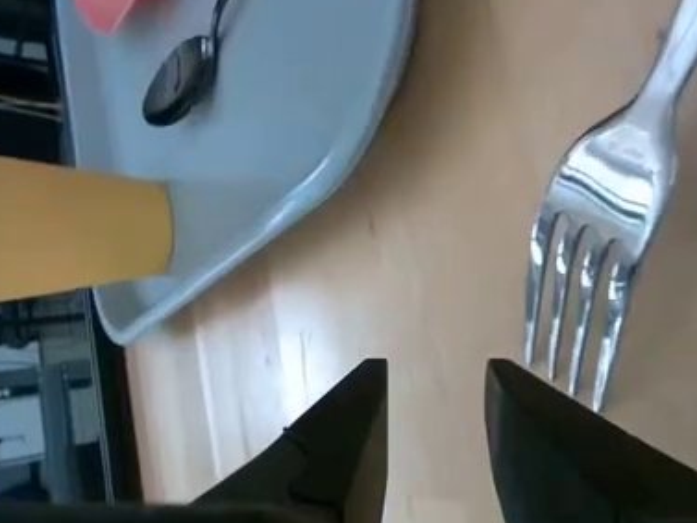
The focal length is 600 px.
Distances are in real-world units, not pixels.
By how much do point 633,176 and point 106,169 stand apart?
1.328 ft

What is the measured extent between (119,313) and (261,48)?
23.4cm

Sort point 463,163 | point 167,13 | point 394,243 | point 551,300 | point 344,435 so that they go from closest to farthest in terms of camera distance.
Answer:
point 344,435
point 551,300
point 463,163
point 394,243
point 167,13

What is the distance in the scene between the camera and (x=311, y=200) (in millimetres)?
186

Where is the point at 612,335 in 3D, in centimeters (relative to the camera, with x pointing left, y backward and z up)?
(-5.5, -12.0, -1.5)

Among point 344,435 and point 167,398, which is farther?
point 167,398

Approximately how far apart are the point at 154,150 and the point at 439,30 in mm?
250

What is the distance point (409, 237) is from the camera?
184 mm

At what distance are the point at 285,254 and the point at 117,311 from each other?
215mm

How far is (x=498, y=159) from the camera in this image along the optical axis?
155mm

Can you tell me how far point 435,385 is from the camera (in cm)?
17.6

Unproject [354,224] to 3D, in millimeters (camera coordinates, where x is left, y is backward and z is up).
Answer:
(-2, -208, 13)

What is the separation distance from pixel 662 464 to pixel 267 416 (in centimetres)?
22.0

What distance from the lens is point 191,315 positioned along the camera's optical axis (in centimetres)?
33.9

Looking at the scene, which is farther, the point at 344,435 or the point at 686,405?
the point at 686,405

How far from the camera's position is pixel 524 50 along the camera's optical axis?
5.82 inches

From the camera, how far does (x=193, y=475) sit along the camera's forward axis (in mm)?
347

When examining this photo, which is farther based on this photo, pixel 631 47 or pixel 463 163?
pixel 463 163

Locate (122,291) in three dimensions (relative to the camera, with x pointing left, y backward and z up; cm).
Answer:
(15.5, -42.0, -2.1)

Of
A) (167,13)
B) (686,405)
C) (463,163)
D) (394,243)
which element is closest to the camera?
(686,405)

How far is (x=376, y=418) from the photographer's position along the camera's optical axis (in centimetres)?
8.1

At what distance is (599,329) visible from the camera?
0.13 meters

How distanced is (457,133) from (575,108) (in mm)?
38
